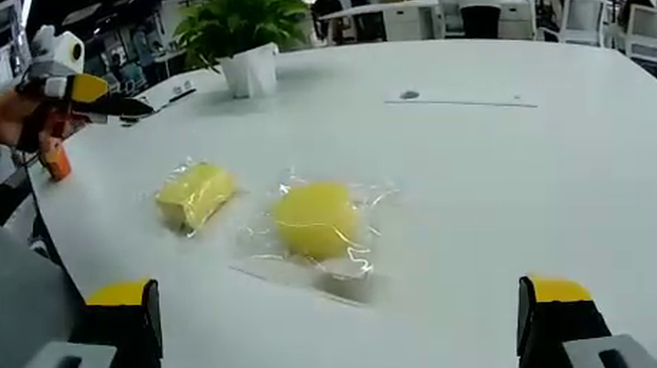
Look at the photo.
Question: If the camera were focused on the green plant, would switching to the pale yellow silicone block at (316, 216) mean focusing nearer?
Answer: yes

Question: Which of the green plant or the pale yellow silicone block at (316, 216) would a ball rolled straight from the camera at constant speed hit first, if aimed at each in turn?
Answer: the pale yellow silicone block

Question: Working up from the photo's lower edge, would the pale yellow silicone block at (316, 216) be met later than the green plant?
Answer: no

